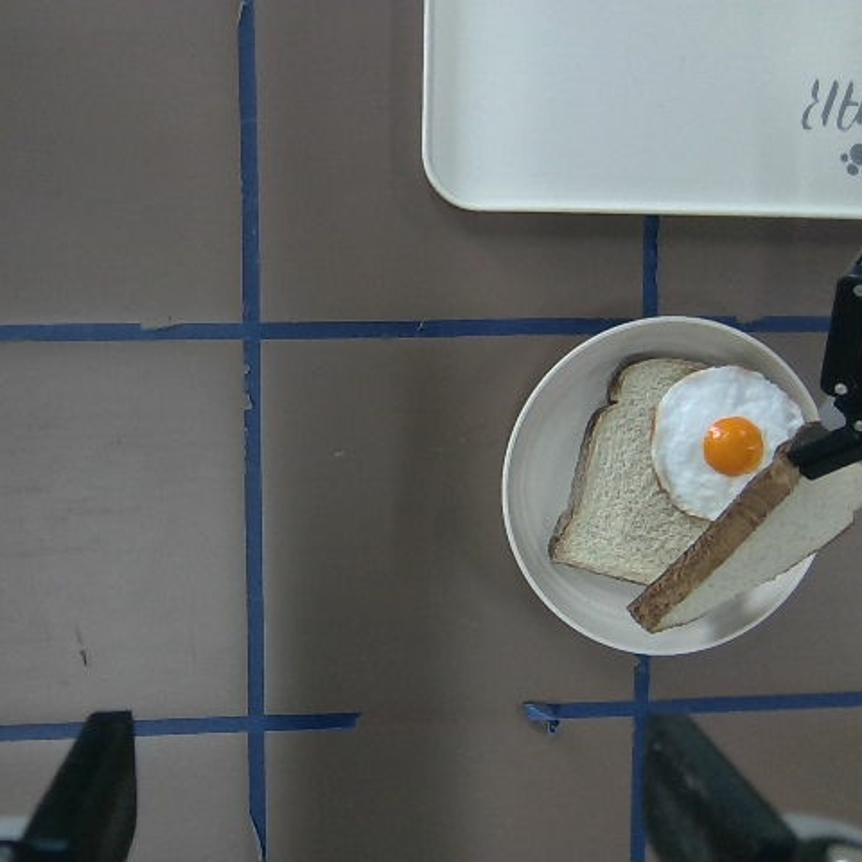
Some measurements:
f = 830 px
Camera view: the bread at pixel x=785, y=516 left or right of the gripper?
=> right
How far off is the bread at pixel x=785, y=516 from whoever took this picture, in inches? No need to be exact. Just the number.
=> 16
